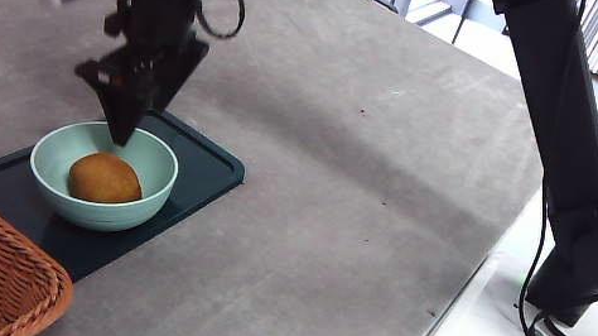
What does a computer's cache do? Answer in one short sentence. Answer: A cache keeps frequently used data close at hand so it can be accessed faster.
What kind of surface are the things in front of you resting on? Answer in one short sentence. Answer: They are on a grey tabletop.
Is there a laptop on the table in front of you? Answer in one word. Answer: No
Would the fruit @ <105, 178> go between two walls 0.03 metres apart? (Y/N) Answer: N
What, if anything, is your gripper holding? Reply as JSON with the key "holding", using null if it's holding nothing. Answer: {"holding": null}
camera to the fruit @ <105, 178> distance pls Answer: 0.511 metres
